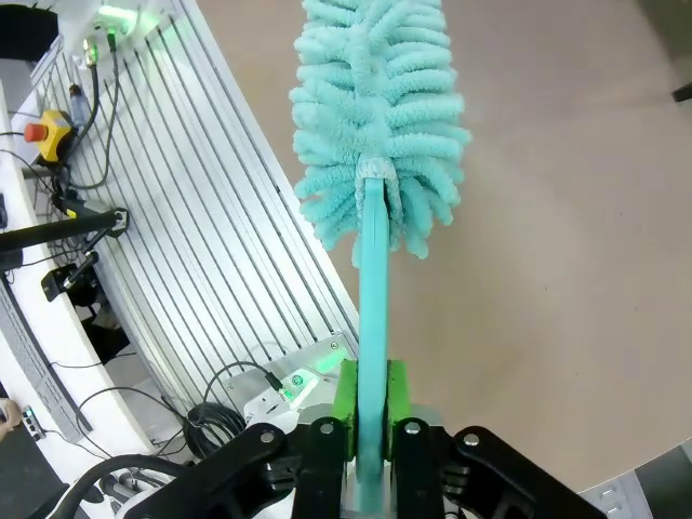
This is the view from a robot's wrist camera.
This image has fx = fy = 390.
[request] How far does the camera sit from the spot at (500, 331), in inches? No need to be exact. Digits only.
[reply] 14
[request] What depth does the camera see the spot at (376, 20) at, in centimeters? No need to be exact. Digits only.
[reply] 13
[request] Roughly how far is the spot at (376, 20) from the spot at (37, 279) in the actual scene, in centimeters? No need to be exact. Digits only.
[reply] 77
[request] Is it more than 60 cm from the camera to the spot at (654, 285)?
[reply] No
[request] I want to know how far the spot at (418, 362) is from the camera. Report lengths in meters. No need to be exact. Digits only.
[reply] 0.39
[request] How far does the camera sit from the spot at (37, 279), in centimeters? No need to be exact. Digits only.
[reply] 59
